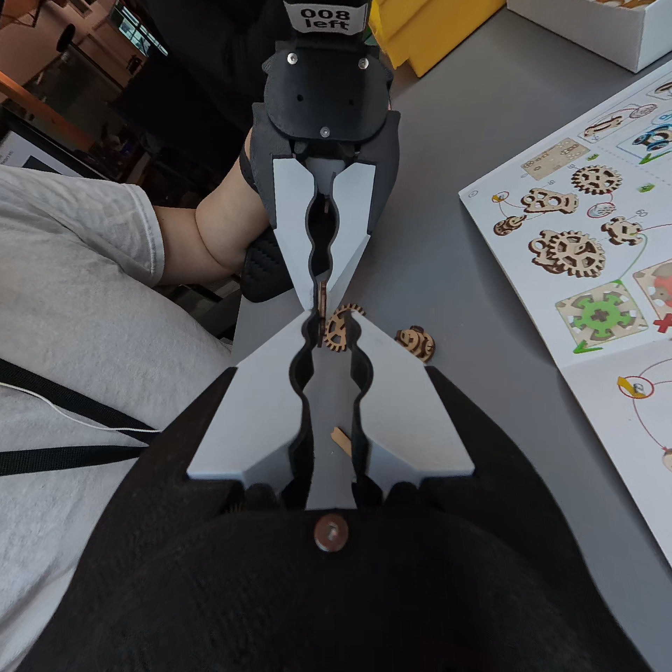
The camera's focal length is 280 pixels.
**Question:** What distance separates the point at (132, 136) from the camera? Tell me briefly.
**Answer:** Measured from the camera, the point at (132, 136) is 4.118 m away.

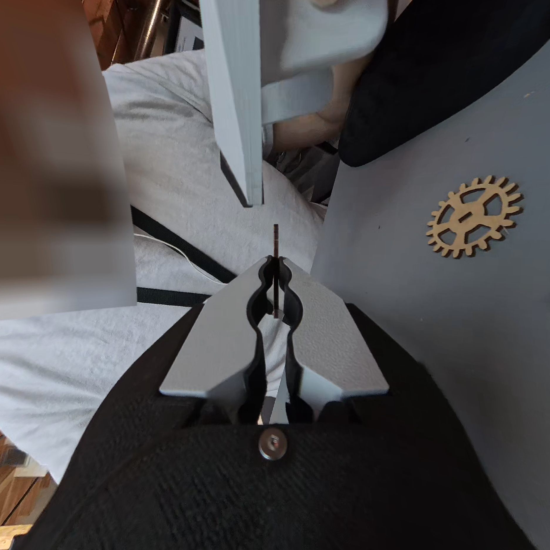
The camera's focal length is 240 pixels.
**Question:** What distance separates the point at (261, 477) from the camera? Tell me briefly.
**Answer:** Measured from the camera, the point at (261, 477) is 0.045 m away.

